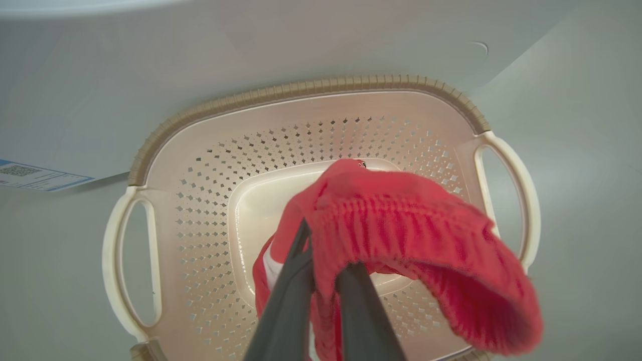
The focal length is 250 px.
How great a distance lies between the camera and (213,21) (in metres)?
0.118

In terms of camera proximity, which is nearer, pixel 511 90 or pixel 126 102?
pixel 126 102

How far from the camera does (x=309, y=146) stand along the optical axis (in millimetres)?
238

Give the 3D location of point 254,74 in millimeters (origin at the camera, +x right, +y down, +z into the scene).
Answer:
(-44, -67, 167)

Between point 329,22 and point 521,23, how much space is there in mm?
172

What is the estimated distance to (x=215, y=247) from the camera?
251 mm

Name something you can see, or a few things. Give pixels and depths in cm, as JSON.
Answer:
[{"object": "basket", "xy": [311, 90], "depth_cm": 17.1}]

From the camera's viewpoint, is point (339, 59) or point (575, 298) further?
point (575, 298)

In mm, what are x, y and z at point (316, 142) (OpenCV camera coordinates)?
(-2, -30, 233)

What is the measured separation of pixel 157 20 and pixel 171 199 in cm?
14.7

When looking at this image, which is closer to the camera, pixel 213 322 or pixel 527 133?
pixel 213 322

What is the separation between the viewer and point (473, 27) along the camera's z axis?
0.593 feet

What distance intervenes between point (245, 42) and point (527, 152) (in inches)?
13.58

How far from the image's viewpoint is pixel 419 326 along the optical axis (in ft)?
0.665

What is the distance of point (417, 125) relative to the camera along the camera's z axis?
198mm

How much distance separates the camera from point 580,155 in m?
0.300

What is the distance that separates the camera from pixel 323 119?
0.662 feet
